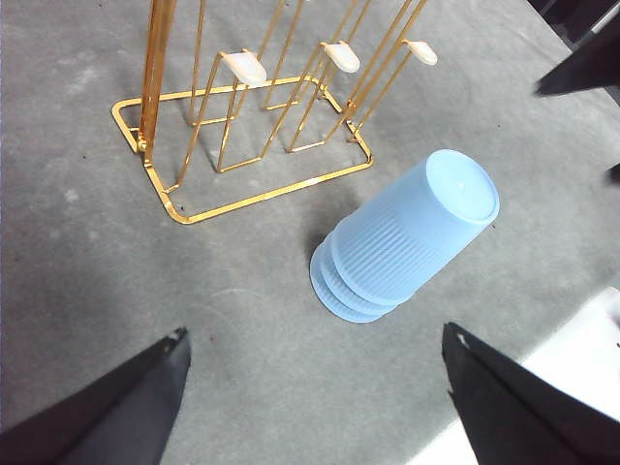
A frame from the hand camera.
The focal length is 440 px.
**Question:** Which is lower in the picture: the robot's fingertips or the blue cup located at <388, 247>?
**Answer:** the robot's fingertips

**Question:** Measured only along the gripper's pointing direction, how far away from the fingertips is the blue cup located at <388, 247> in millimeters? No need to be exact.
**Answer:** 172 mm

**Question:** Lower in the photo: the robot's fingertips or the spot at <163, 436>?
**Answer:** the spot at <163, 436>

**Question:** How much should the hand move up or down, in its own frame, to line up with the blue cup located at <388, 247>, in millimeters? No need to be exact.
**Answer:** 43 mm down

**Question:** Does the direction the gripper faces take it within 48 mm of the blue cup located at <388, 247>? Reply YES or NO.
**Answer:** NO

